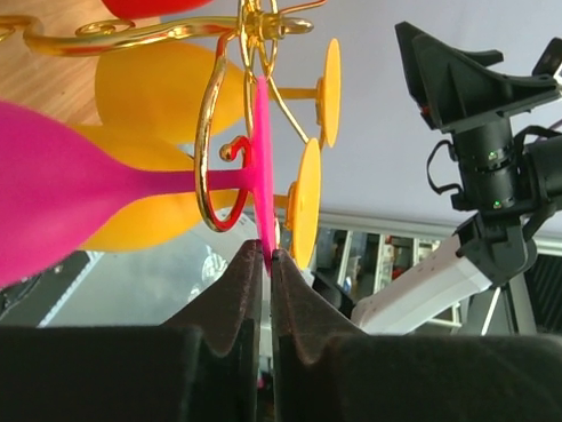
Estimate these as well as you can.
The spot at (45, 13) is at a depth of nineteen inches.
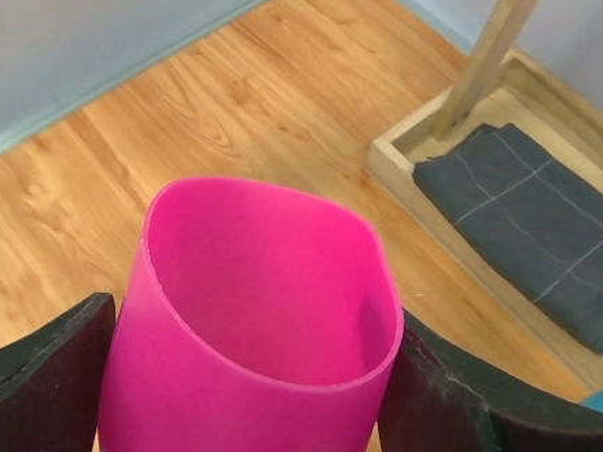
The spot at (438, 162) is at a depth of twenty-one inches.
